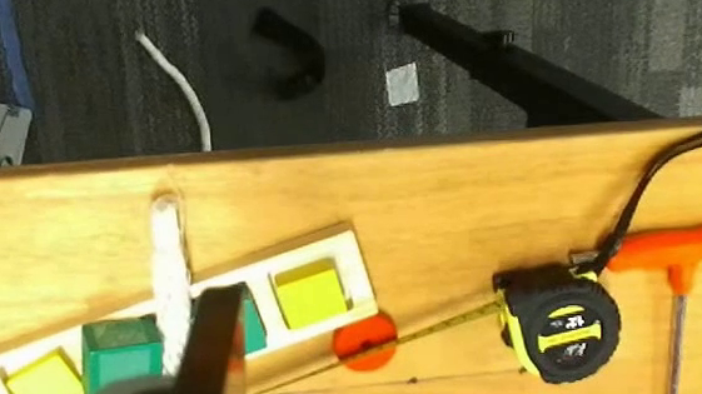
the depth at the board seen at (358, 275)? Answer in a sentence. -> It's roughly 50.0cm from the lens.
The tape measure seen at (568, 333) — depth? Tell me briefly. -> 50.9cm or so.
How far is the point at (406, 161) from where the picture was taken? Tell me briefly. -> Estimated at 49.6cm.
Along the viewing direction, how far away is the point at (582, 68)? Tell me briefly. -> Depth: 145.5cm.
